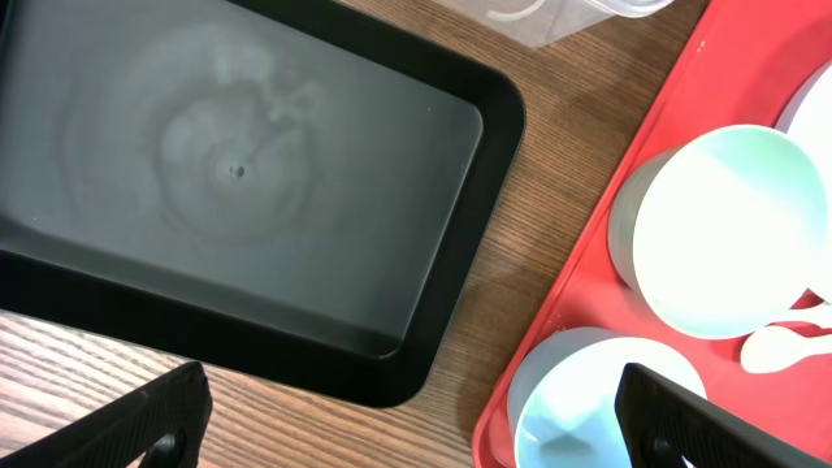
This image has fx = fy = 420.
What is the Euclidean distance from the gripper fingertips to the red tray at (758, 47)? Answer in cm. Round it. About 31cm straight-line.
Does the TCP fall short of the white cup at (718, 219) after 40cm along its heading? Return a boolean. false
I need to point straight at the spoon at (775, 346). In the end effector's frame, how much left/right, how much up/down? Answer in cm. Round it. The gripper should go 25cm right and 13cm down.
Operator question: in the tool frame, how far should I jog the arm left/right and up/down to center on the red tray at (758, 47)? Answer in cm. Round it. The gripper should go 22cm right and 6cm up.
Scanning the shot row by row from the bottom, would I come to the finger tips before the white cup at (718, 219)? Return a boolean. True.
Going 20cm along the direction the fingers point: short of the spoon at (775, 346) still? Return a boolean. false
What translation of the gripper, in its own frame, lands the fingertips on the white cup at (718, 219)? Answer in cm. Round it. Move 20cm right, 4cm down and 18cm forward.
